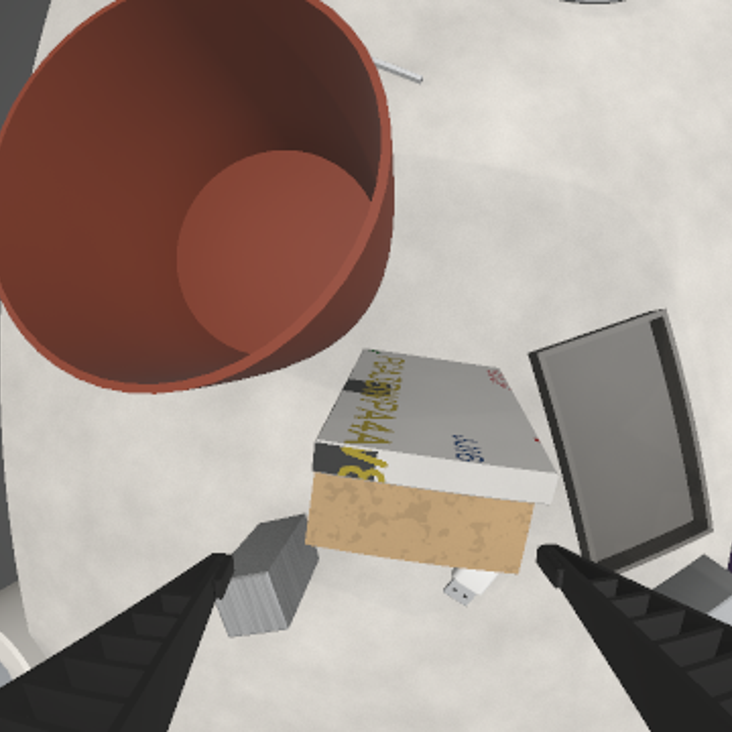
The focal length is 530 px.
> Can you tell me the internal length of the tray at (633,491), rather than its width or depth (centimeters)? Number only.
10.6
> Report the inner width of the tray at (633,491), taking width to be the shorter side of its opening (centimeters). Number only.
6.0
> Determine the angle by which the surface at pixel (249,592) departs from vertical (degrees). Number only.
90
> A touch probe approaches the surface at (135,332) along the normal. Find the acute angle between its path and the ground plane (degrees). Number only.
2
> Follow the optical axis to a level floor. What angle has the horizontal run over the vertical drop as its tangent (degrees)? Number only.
4
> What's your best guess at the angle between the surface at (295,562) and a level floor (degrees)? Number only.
90
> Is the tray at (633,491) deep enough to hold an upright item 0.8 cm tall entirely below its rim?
yes
